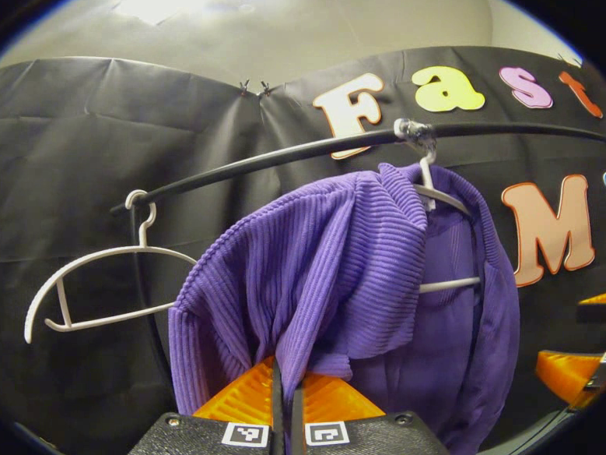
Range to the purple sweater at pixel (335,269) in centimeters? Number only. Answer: 11.8
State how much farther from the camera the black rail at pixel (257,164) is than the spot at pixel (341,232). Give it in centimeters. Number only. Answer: 13.3
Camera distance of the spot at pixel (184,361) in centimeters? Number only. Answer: 9.8
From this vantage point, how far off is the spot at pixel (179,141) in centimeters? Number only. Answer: 61.8
